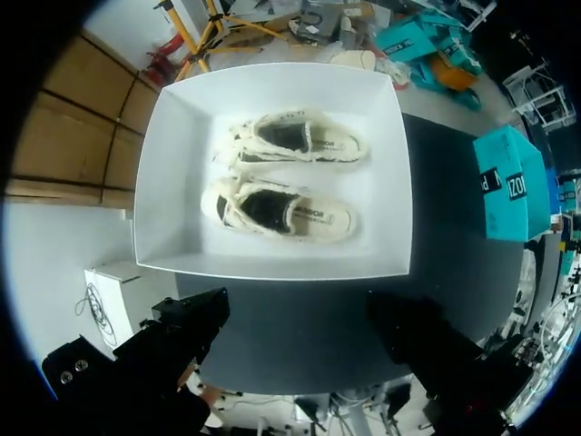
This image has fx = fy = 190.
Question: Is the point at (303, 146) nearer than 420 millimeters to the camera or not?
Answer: yes

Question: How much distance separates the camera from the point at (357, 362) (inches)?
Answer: 13.5 inches

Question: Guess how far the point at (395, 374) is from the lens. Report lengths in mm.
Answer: 343 millimeters

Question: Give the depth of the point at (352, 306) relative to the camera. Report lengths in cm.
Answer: 34.4 centimeters

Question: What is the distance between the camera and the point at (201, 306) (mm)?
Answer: 72 millimeters

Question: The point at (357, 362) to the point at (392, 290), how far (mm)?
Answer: 195 millimeters

